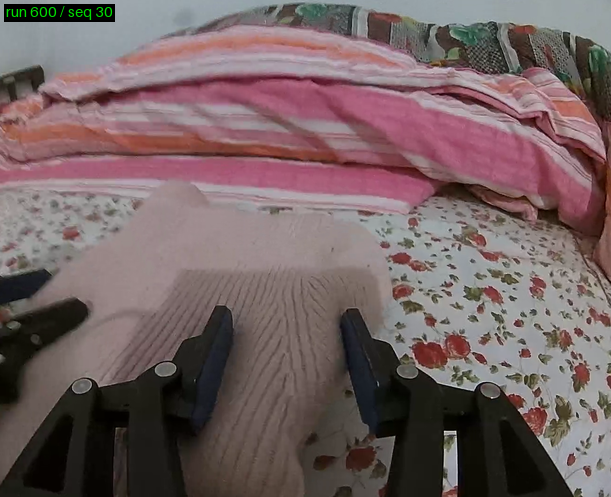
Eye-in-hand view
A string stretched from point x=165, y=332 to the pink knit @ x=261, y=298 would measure 0.05 m.
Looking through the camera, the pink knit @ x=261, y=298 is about 0.14 m away.
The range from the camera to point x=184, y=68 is 0.32 m.
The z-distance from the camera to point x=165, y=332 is 0.12 m.
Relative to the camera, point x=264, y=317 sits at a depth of 0.13 m.
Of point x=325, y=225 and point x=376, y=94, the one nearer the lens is point x=325, y=225.
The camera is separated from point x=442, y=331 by 0.17 m.
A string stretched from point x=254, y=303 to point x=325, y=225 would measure 0.09 m.
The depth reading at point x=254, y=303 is 0.14 m.
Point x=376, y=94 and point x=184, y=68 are 0.26 m apart.
